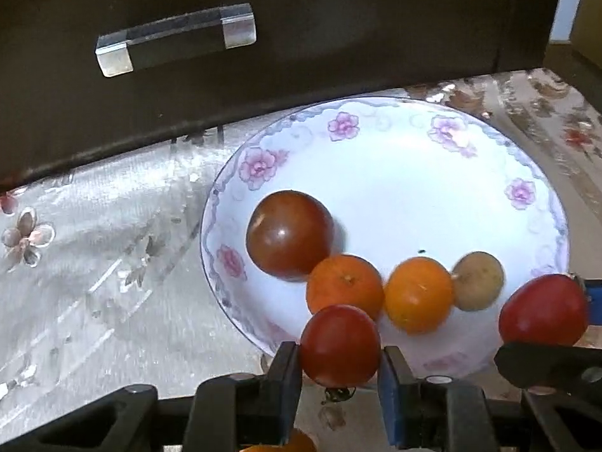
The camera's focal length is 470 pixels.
Prompt: If this photo were rotated 180 degrees, which side of the small brownish round fruit at (x=478, y=280) would the small round red tomato at (x=339, y=345) be on: left or right?
A: right
B: left
Response: A

Prompt: Taking image rows numbered from the top, is the row of the dark red tomato at (x=289, y=233) minus the row of the small round red tomato at (x=339, y=345) positive or negative?
A: negative
B: positive
Response: A

Prompt: Which direction, left or right, would the small round red tomato at (x=339, y=345) need to go to end up on the other side of the small brownish round fruit at (x=478, y=280) as seen by the camera?
A: left
B: right
Response: B

Prompt: To touch the small round red tomato at (x=339, y=345), would the camera have to travel farther than the small brownish round fruit at (x=478, y=280) is from it?
A: yes
B: no
Response: B

